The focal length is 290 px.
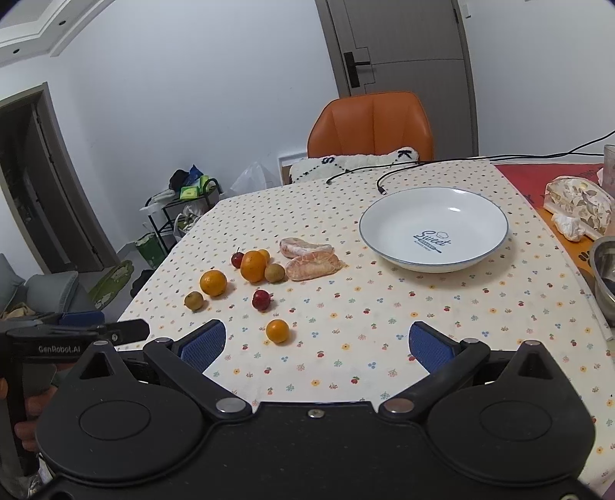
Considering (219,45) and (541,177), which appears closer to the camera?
(541,177)

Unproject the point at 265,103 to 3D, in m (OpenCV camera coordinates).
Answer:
(-0.332, -0.978, 1.672)

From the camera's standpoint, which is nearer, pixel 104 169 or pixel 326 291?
pixel 326 291

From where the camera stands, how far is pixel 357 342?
27.6 cm

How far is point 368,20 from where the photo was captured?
1.273 meters

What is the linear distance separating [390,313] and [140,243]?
2.255m

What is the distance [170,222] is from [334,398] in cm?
225.9

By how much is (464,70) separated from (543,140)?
2.776ft

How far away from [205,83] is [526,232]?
200.0 centimetres

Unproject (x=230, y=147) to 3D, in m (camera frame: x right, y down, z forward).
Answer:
(-0.607, -0.753, 1.870)

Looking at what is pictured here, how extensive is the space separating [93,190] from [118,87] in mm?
1040

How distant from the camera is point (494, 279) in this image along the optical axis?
0.292m

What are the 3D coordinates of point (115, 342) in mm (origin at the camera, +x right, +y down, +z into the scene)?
(-156, 69, 175)

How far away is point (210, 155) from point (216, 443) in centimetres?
215.3

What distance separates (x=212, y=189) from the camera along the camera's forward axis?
1931 mm

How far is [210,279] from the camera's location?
1.244ft

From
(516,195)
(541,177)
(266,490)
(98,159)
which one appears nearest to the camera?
(266,490)

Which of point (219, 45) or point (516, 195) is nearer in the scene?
point (516, 195)

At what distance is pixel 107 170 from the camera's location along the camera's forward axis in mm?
2040

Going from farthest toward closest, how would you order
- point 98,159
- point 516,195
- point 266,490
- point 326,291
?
point 98,159
point 516,195
point 326,291
point 266,490

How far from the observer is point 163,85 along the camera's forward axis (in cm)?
160.9

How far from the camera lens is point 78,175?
6.258ft

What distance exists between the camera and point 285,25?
53.16 inches
